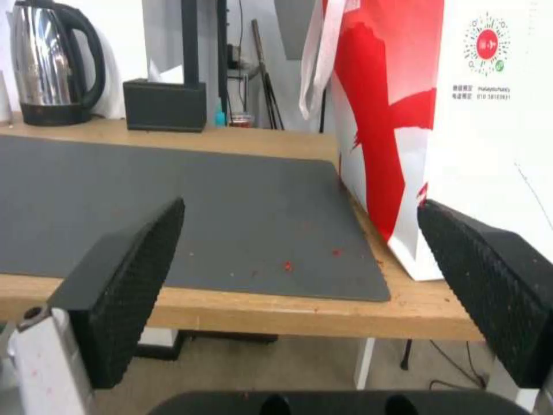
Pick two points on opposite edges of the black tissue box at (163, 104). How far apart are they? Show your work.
Physical size ≈ 21.2 cm
Endpoints: (125, 103), (205, 107)
Apparent size = √((205 − 125)² + (107 − 103)²) = 80 px
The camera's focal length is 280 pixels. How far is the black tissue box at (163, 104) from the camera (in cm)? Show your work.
Depth = focal length × physical size / apparent size = 280 × 21.2 / 80 = 74.2 cm
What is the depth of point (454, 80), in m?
0.278
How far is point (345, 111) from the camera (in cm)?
37.0
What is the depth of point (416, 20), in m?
0.279
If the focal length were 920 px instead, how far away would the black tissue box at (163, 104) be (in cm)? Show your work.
Depth = focal length × physical size / apparent size = 920 × 21.2 / 80 = 243.8 cm
